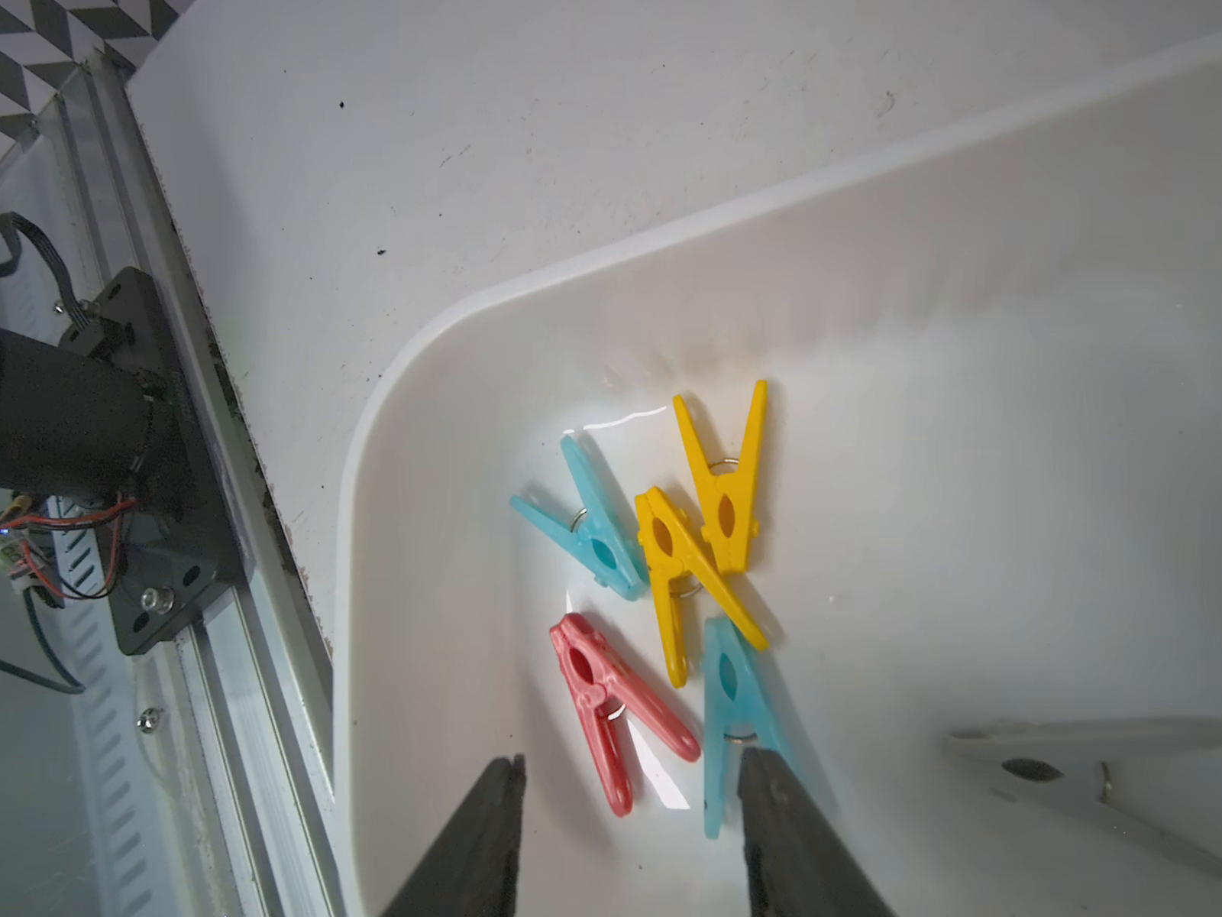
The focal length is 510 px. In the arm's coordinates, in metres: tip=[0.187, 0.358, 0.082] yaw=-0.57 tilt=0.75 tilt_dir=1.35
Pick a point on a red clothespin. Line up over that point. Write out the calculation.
Red clothespin: at (590, 691)
Where the gripper would land: (668, 705)
Gap right in the picture: about -0.023 m
Gap up in the picture: about 0.003 m
Picture right, in the arm's axes = (cos(yaw), sin(yaw)) = (cos(-0.57), sin(-0.57)) = (0.842, -0.540)
Picture up, in the arm's axes = (-sin(yaw), cos(yaw)) = (0.540, 0.842)
Move = gap right * picture right + gap up * picture up = -0.023 * (0.842, -0.540) + 0.003 * (0.540, 0.842) = (-0.018, 0.015) m
New position = tip + move = (0.187, 0.358) + (-0.018, 0.015) = (0.169, 0.373) m
Distance to move = sqrt((-0.018)^2 + 0.015^2) = 0.023 m
Lined up already (within 0.02 m)? 0.023 >= 0.02, so no
